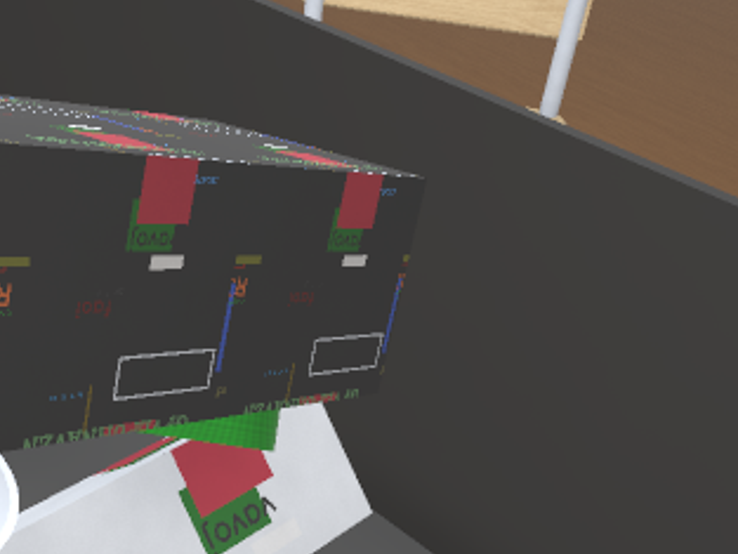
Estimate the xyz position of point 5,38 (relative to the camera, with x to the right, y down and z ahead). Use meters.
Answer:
(-0.207, -0.136, 0.611)

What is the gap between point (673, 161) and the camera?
9.271ft

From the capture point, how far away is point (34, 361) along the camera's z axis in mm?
231

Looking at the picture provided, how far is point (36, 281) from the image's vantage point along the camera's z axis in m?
0.226

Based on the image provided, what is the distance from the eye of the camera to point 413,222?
0.327m

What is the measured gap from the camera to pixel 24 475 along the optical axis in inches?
19.99

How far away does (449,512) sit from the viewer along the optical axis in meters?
0.490

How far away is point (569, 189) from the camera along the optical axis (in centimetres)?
39.8

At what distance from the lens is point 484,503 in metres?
0.474

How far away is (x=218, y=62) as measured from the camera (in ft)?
1.638
